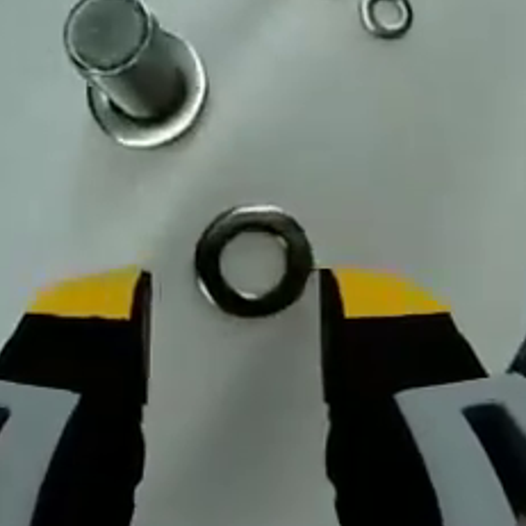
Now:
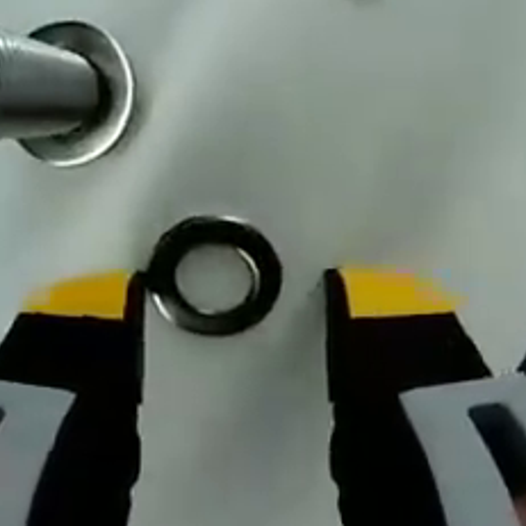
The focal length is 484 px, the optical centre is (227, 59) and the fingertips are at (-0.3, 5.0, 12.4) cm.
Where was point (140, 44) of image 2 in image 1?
[206, 58]
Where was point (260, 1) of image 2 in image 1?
[306, 36]
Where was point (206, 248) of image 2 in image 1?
[249, 233]
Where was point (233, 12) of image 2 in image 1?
[284, 42]
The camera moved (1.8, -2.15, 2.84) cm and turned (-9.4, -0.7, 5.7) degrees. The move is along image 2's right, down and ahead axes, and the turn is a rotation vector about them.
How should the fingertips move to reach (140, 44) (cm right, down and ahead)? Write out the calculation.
In image 1: (206, 58)
Lens distortion: small
Corrected for the turn = (206, 58) rotated by (9.4, 0.7, -5.7) degrees = (208, -20)
Shift in x = 208 - 140 = 68 px
Pixels from centre = 208 - 227 = -19 px
Depth = (focal length · move right - pixels from centre · move ahead) / shift = (484 · 1.8 - (-19) · 2.84) / 68 = (871.2 - (-53.96)) / 68 = 925.16 / 68 = 13.6 cm
Right of the camera = (x - centre x) · depth / focal length = (140 - 227) · 13.6 / 484 = -2.4 cm
Down from the camera = (y - centre y) · depth / focal length = (44 - 59) · 13.6 / 484 = -0.4 cm
From the fingertips = (right, down, depth) - fingertips = (-2.4, -0.4, 13.6) - (-0.3, 5.0, 12.4) = (-2.1, -5.4, 1.2) cm
If I closed now, would that point be between the fingertips? no
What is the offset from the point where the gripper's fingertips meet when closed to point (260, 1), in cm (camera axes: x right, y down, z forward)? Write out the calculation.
In image 1: (306, 36)
Lens distortion: small
Corrected for the turn = (306, 36) rotated by (9.4, 0.7, -5.7) degrees = (307, -53)
Shift in y = -53 - 1 = -54 px
Pixels from centre = -53 - 59 = -112 px
Depth = (focal length · move down - pixels from centre · move ahead) / shift = (484 · (-2.15) - (-112) · 2.84) / (-54) = (-1040.6 - (-318.08)) / (-54) = -722.52 / (-54) = 13.4 cm
Right of the camera = (x - centre x) · depth / focal length = (260 - 227) · 13.4 / 484 = 0.9 cm
Down from the camera = (y - centre y) · depth / focal length = (1 - 59) · 13.4 / 484 = -1.6 cm
From the fingertips = (right, down, depth) - fingertips = (0.9, -1.6, 13.4) - (-0.3, 5.0, 12.4) = (1.2, -6.6, 1.0) cm
If I closed now, would that point be between the fingertips? no
